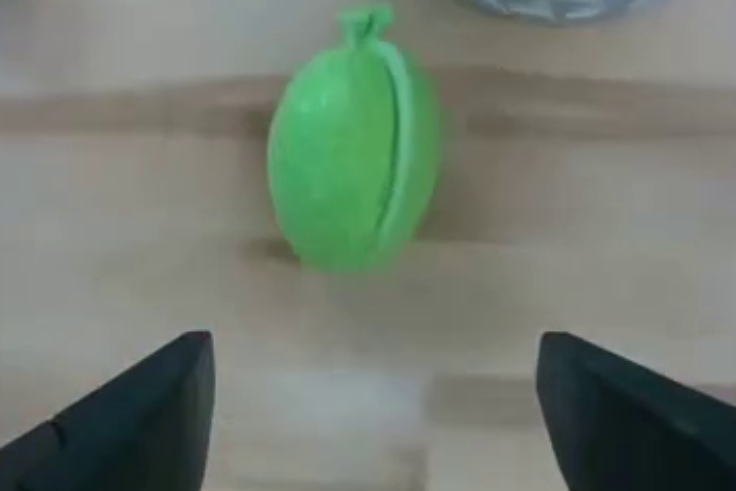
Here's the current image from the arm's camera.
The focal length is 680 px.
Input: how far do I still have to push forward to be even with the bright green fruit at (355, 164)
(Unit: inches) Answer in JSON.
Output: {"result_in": 3.3}
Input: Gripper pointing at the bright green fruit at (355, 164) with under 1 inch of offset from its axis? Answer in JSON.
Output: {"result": true}
